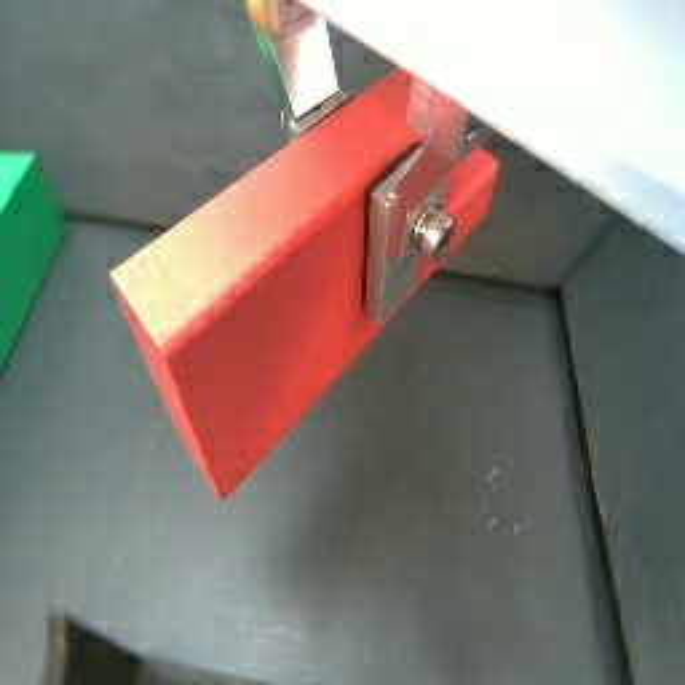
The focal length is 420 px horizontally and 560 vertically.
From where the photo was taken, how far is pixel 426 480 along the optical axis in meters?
0.236

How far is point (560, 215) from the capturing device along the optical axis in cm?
28.2

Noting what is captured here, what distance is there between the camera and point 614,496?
216mm

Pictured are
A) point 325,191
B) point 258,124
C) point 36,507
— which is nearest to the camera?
point 325,191

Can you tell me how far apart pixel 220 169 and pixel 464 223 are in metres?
0.200

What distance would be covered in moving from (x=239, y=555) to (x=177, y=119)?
9.18 inches

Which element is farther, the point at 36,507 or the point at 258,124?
the point at 258,124

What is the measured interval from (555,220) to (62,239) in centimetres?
36.2

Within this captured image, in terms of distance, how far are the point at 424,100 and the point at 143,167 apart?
0.883 feet

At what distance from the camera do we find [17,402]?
10.06 inches

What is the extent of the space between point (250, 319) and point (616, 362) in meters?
0.234

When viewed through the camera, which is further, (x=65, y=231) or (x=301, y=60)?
(x=65, y=231)

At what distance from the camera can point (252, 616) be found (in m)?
0.203

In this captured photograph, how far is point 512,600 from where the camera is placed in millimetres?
208

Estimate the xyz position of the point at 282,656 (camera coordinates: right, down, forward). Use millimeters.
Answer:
(-25, 111, 196)

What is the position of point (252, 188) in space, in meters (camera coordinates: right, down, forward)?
(-0.021, -0.030, 0.109)

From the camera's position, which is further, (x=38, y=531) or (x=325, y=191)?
(x=38, y=531)

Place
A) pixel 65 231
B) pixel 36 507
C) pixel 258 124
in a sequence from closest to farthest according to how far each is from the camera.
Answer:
pixel 36 507, pixel 258 124, pixel 65 231

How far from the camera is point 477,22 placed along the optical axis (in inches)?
2.46

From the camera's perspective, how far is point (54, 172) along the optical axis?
1.061 feet

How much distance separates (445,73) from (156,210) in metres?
0.296

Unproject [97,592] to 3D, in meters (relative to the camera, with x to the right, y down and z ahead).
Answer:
(-0.119, 0.094, 0.208)

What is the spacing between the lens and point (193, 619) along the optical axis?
203mm
